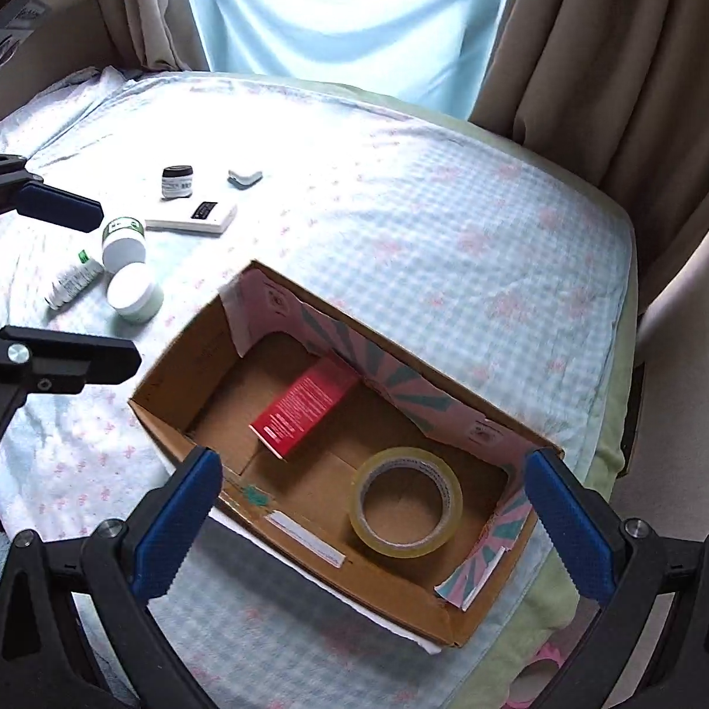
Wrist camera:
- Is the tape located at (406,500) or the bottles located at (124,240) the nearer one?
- The tape is closer.
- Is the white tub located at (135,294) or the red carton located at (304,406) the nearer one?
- The red carton is closer.
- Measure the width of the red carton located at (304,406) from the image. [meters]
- Looks like 0.043 m.
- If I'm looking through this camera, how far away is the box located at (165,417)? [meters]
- Looks like 0.287 m.
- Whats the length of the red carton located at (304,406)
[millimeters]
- Looks like 104 mm.
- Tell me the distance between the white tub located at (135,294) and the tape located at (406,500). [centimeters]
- I'd say 38.2 cm.
